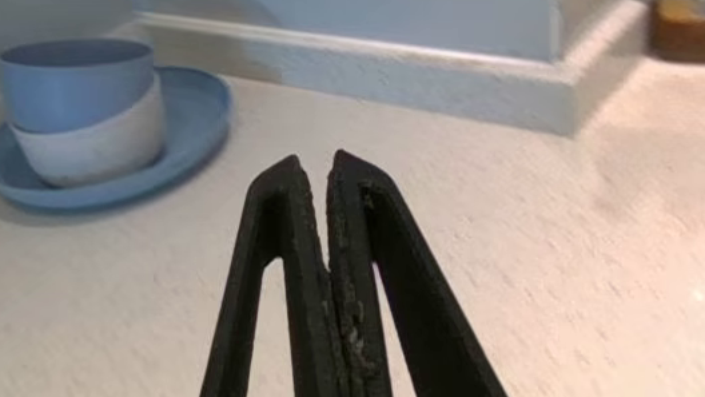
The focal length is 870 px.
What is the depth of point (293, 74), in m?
0.694
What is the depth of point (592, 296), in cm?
43.0
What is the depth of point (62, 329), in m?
0.493
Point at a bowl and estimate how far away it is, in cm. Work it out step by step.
Pixel: (75, 82)
Endpoints: (1, 91), (154, 78)
Size in the image = sqrt((154 - 1)^2 + (91 - 78)^2) = 154 px
True size: about 10.2 cm
Depth = focal length * true size / size in the image = 870 * 10.2 / 154 = 57.6 cm
